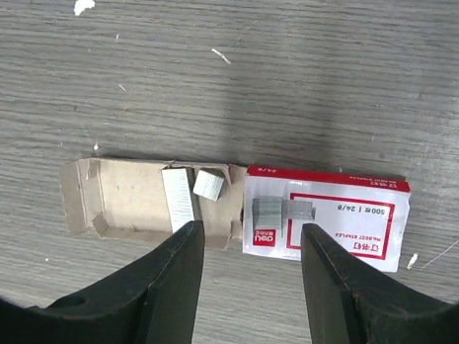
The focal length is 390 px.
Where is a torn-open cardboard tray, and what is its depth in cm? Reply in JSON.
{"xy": [114, 198], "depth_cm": 19.4}
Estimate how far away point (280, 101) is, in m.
0.164
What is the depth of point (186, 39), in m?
0.163
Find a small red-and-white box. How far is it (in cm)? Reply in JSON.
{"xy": [362, 211], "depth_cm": 16.0}
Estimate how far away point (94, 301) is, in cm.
7.4
